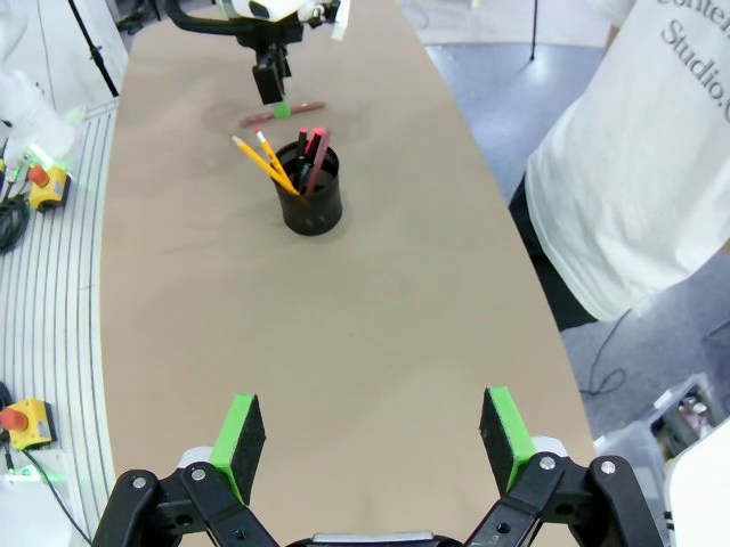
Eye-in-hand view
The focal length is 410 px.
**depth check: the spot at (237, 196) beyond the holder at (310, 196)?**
yes

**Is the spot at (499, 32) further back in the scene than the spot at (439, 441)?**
yes

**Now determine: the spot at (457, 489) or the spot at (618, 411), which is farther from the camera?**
spot at (618, 411)

